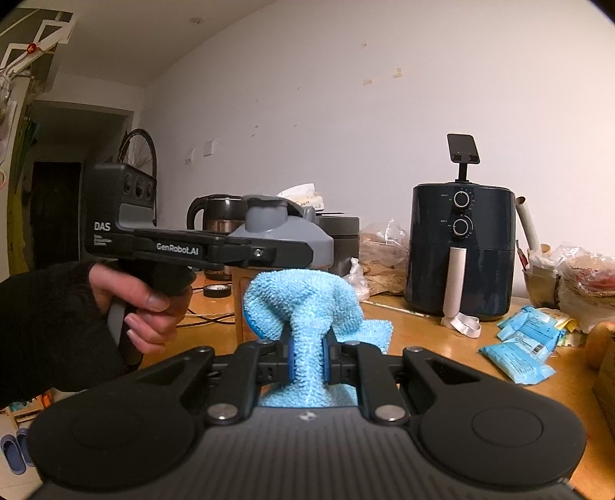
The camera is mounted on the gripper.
Please identify which of pixel <334, 249> and pixel <323, 237> is nearest the camera.
pixel <323, 237>
Between pixel <243, 103> and pixel <106, 142>, which is at greater depth?
pixel <106, 142>
what is distance of pixel <482, 141> to the camera
83.3 cm
Judging from the image, how far is pixel <323, 237> from pixel <334, 249>?
49.3 cm
What distance separates pixel <106, 142> from pixel <243, 103>?
262.4 cm
Distance of pixel <439, 95> from the lens?
89.6 cm
I'm checking: pixel <215, 278> further than 120 cm from the camera?
no
What distance separates pixel <439, 95> from pixel <215, 278>?
107.6 cm
